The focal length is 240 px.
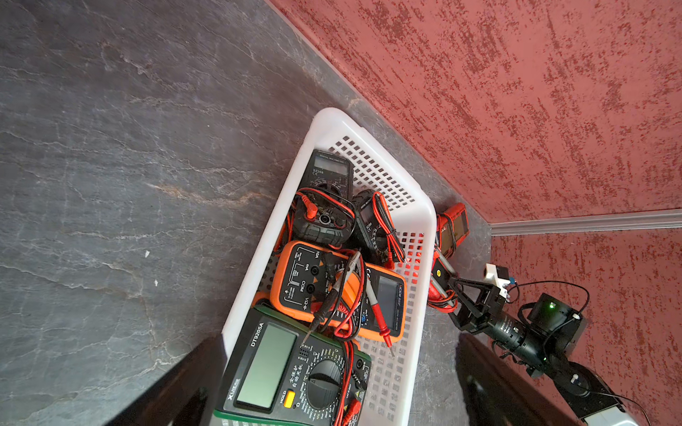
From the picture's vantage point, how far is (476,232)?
29.62 inches

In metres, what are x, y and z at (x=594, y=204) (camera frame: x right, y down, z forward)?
(0.675, -0.017, 0.632)

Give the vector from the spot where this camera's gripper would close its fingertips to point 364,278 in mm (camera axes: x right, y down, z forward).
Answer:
(31, 23, 188)

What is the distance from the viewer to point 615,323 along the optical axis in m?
0.60

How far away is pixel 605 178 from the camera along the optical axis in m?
0.54

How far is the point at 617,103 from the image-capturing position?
388 mm

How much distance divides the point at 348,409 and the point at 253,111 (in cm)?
36.4

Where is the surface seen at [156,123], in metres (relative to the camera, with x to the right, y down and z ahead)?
(-0.196, -0.089, 0.258)

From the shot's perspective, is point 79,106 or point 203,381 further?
point 79,106

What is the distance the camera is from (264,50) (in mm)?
350

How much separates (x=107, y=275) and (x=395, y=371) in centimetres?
34.7

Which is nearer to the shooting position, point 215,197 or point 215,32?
point 215,197

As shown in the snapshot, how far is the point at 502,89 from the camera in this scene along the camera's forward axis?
1.373 ft

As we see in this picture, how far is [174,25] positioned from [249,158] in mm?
160

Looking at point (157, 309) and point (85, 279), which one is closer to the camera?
point (85, 279)

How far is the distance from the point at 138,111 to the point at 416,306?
409 mm

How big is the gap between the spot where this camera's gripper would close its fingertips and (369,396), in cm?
30.6

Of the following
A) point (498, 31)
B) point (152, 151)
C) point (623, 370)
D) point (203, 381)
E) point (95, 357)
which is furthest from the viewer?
point (623, 370)

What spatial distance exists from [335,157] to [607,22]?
1.241ft

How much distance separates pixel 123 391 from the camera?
0.22 m

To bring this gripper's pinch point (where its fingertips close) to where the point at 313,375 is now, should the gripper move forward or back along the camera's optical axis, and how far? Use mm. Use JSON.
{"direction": "forward", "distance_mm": 154}

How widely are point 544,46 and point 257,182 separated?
0.45 metres

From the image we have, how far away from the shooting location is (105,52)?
0.780 feet

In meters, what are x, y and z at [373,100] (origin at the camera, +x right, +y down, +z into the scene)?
(0.075, -0.221, 0.512)

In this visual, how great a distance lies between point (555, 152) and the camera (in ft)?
1.67

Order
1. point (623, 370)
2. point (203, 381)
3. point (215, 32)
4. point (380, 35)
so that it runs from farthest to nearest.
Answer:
point (623, 370) → point (380, 35) → point (215, 32) → point (203, 381)

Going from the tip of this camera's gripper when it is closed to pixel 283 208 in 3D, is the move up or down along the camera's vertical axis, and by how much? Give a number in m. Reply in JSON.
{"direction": "up", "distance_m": 0.053}
